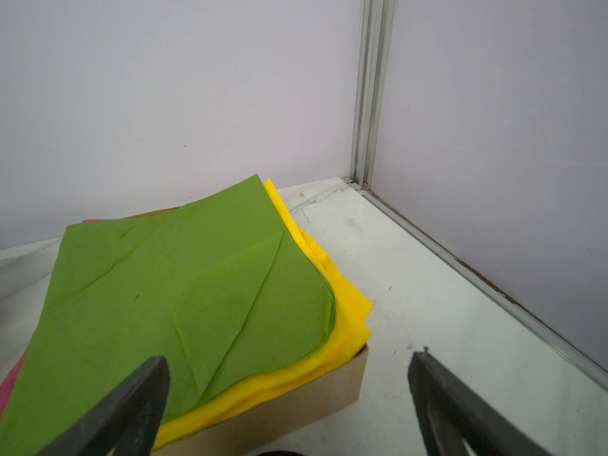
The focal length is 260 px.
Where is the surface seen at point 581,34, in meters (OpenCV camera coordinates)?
(0.214, -0.141, 0.211)

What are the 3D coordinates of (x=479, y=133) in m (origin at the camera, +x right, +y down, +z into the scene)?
(0.193, -0.098, 0.296)

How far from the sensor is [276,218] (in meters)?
0.25

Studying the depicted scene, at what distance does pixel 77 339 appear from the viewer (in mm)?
158

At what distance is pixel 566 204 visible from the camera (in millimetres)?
243

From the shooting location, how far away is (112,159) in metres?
0.34

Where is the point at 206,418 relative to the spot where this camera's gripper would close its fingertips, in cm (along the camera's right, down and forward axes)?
(-4.2, 4.4, 3.5)

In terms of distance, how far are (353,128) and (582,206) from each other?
0.31 m

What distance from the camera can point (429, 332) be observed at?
8.95 inches

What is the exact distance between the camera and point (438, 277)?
10.91 inches

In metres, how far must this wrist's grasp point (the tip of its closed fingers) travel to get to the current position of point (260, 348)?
0.07

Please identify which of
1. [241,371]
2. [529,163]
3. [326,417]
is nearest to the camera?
[241,371]

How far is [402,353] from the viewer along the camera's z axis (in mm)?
211

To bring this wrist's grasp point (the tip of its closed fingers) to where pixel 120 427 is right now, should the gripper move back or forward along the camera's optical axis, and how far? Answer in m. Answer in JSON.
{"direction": "back", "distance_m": 0.027}

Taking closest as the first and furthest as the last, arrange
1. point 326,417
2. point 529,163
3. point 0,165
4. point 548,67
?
point 326,417 < point 548,67 < point 529,163 < point 0,165

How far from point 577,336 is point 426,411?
271mm

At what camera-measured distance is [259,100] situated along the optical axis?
377 millimetres

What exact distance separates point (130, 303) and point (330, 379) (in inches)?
5.98

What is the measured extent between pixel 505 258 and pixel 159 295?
35.2 cm

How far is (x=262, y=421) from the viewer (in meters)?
0.15

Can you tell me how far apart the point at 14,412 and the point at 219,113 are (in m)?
0.34

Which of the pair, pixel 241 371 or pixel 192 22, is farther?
pixel 192 22

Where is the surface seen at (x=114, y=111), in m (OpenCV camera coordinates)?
(-0.246, -0.141, 0.311)

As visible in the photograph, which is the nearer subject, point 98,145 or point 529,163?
point 529,163

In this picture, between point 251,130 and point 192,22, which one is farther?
point 251,130

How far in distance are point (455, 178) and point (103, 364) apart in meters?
0.39

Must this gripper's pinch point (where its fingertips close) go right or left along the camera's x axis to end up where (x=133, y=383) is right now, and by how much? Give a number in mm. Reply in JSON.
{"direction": "left", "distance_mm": 44}
